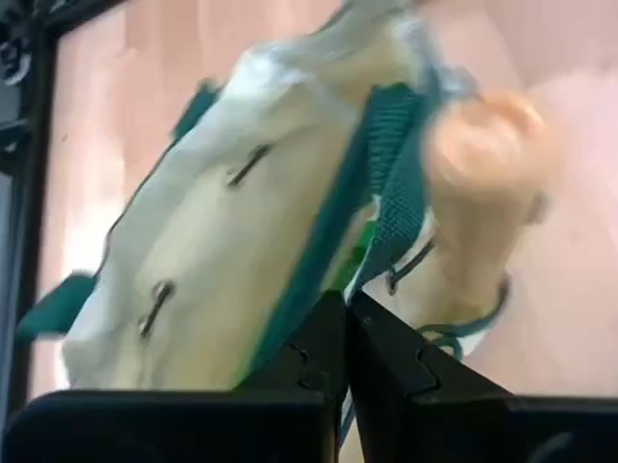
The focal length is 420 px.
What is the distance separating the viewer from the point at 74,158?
16.45 inches

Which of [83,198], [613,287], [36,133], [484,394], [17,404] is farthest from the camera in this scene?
[36,133]

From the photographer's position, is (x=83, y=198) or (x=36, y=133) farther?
(x=36, y=133)

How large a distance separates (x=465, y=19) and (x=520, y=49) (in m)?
0.049

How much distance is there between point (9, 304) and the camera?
36.2cm

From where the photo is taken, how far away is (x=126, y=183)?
0.379 m

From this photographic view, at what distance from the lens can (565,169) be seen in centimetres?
24.8

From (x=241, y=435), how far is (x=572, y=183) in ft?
0.875

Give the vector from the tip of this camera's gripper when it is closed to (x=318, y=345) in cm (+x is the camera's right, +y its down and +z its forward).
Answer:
(-0.7, 0.0, -3.7)

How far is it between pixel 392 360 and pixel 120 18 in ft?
1.751

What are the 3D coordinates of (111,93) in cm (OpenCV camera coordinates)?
(-20.7, -14.5, 43.2)

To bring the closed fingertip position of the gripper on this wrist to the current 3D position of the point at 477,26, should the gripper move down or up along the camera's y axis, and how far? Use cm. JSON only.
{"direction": "up", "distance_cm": 16.9}

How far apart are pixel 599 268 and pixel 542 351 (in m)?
0.055

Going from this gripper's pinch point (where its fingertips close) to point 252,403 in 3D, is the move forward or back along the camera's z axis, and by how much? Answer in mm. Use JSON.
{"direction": "back", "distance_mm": 75}

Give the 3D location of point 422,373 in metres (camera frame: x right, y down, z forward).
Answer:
(0.017, 0.022, 0.063)

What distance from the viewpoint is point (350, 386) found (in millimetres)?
91

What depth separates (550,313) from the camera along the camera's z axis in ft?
0.741

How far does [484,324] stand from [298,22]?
0.964ft

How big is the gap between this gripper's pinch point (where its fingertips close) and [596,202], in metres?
0.203

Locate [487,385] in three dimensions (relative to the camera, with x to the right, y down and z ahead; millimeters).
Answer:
(26, 23, 61)

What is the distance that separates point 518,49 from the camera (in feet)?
0.933

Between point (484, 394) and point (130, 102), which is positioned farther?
point (130, 102)

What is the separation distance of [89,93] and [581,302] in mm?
482

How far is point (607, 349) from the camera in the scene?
0.212m

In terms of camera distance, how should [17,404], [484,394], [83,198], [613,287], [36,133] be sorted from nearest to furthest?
[484,394]
[613,287]
[17,404]
[83,198]
[36,133]

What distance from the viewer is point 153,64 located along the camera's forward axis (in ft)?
1.384

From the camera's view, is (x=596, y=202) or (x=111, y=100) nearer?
(x=596, y=202)
